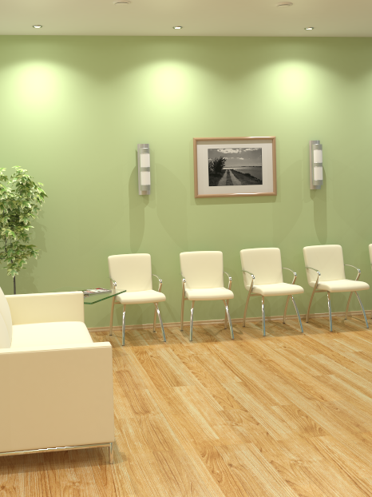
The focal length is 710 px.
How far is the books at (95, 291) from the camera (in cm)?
707.7
